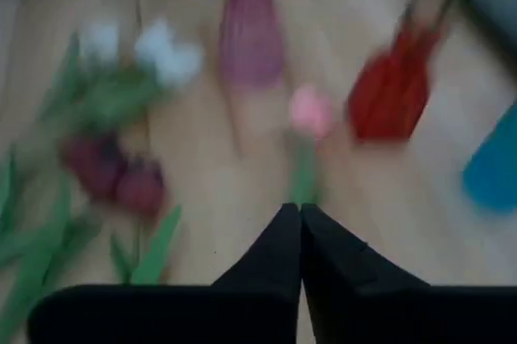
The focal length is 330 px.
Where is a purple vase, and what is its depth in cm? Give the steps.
Position in the image: (250, 35)
Edges: (220, 30), (279, 30)
Size in the image = 279 - 220 = 59 px
True size ≈ 5.5 cm
Depth = focal length · true size / size in the image = 330 · 5.5 / 59 = 30.8 cm
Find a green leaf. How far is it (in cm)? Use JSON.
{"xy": [145, 276], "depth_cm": 22.3}
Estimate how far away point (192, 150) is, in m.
0.29
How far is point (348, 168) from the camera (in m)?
0.28
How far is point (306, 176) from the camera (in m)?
0.28
